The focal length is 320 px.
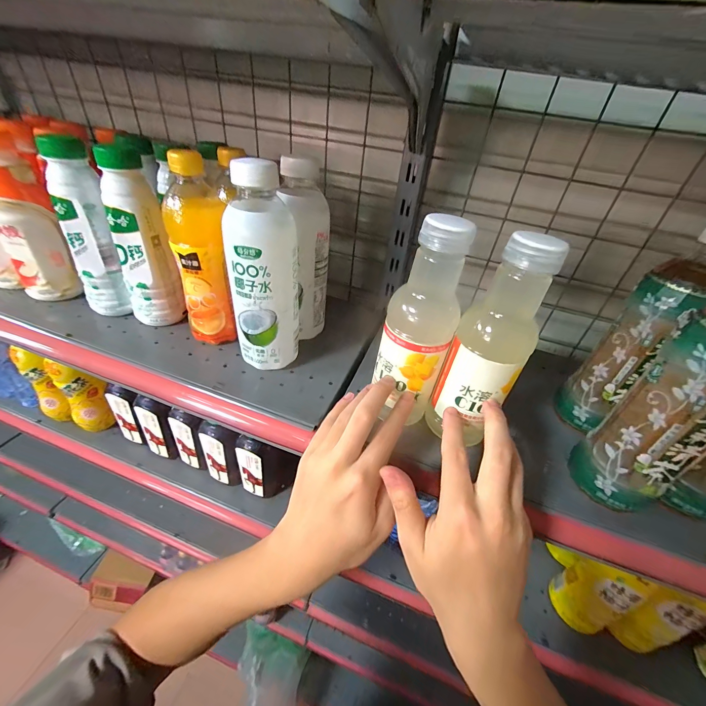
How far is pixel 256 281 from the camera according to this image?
30.4 centimetres

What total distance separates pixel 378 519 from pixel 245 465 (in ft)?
0.992

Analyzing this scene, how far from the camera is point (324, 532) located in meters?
0.246

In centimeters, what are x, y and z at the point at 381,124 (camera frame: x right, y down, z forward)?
(4.2, -33.8, 47.1)

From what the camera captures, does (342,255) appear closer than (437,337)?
No

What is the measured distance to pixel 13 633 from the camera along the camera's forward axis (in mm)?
1371

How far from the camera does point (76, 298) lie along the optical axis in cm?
44.7

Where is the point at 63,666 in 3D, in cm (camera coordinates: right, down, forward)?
(-24.9, 27.0, 27.4)

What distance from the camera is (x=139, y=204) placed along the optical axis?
344mm

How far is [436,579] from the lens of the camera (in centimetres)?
22.9

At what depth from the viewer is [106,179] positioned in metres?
0.336

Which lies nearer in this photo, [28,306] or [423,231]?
[423,231]

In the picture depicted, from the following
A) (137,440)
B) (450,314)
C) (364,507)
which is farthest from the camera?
(137,440)

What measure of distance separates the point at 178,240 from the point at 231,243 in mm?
78

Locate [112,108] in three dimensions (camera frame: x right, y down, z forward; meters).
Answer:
(-0.395, -0.401, 0.521)

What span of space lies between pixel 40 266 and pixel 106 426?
316mm

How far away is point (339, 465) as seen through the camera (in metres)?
0.251

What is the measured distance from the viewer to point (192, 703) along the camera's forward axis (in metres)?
1.115

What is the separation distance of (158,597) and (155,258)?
364mm

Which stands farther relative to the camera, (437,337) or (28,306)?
(28,306)

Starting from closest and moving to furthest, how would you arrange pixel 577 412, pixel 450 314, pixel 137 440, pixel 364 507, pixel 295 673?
pixel 364 507
pixel 450 314
pixel 577 412
pixel 137 440
pixel 295 673

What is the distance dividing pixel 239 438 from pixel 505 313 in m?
0.401

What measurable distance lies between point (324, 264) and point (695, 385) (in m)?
0.338
